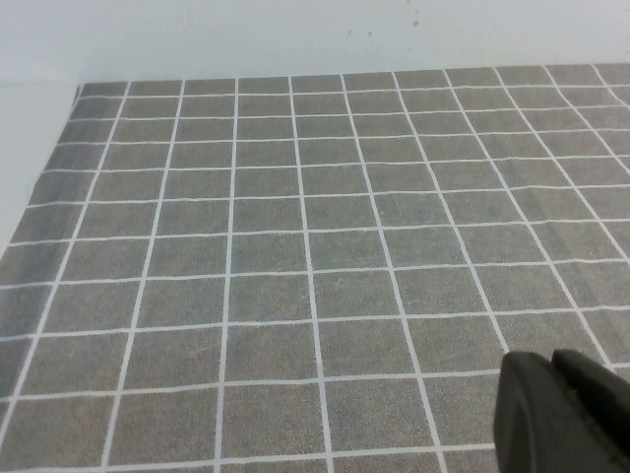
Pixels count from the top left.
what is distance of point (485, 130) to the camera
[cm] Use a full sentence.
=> The estimated depth of point (485, 130) from the camera is 49.4 cm.
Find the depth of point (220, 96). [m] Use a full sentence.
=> The camera sees point (220, 96) at a depth of 0.537 m.
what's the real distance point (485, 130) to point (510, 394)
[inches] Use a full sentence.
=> Point (510, 394) lies at a distance from point (485, 130) of about 16.6 in.
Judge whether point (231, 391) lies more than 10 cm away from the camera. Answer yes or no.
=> Yes.
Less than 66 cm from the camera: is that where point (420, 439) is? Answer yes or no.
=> Yes.
